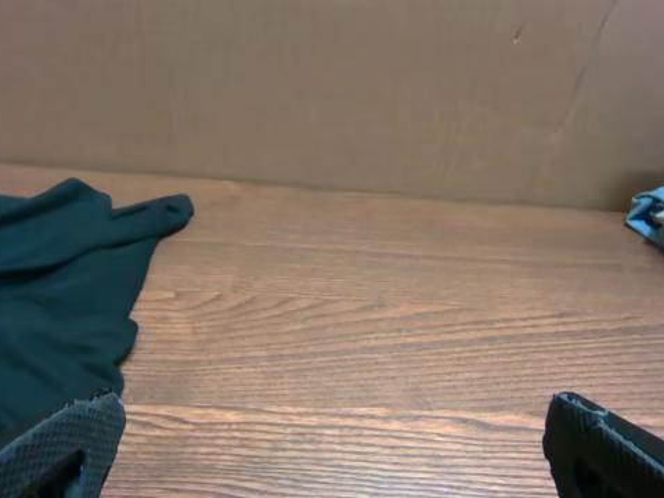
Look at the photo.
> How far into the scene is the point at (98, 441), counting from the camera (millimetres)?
About 87 mm
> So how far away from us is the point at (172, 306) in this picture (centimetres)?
About 37.4 cm
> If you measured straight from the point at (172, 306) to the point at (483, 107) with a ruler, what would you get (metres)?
About 0.442 m
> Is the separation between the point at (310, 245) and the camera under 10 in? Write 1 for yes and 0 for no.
0
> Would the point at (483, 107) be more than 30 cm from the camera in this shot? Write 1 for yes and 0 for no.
1
